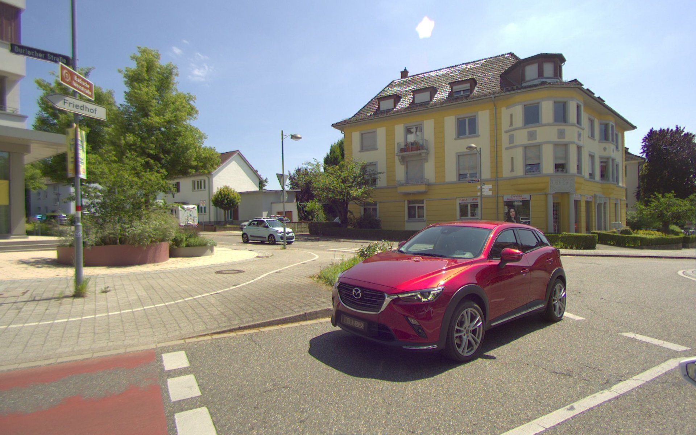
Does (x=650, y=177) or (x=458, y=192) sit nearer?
(x=458, y=192)

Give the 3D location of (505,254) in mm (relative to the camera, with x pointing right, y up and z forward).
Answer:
(2138, -452, 4914)

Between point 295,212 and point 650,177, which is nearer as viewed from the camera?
point 295,212

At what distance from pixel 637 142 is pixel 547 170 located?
107 feet

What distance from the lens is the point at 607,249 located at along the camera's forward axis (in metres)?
18.4

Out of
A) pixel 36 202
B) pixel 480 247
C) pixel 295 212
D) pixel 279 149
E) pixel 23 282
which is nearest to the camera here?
pixel 480 247

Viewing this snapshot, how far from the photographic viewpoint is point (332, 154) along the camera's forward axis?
4631 centimetres

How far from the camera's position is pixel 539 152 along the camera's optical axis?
26.1 metres

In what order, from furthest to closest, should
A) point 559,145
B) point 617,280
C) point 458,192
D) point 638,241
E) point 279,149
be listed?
point 458,192
point 559,145
point 638,241
point 279,149
point 617,280

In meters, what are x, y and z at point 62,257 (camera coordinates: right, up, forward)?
(-8.31, -1.03, 10.27)

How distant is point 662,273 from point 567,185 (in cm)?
1844

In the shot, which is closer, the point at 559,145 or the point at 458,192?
the point at 559,145

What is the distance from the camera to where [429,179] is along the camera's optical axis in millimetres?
31005

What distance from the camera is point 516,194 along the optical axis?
27483 millimetres

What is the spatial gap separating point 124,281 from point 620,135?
154 ft

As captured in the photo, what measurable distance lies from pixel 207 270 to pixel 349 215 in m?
26.1

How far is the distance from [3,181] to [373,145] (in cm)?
2549

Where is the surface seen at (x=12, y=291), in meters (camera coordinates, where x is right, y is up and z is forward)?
(-6.21, -1.26, 6.55)

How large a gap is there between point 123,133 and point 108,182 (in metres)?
14.5

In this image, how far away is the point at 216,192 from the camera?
38668 mm

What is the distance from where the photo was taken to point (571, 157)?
26.2 meters

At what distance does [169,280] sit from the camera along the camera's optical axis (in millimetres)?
7833

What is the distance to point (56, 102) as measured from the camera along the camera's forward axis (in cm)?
619
